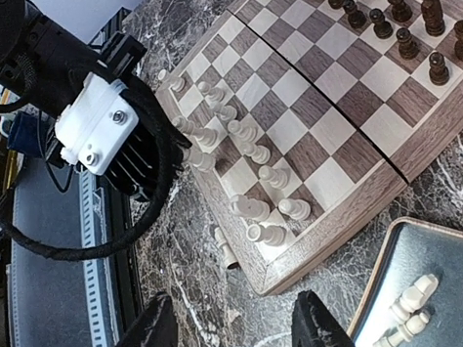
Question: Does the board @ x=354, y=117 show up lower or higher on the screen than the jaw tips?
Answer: Higher

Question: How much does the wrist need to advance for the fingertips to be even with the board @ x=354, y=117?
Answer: 0.167 meters

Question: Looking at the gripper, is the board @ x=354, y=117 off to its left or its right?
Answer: Right

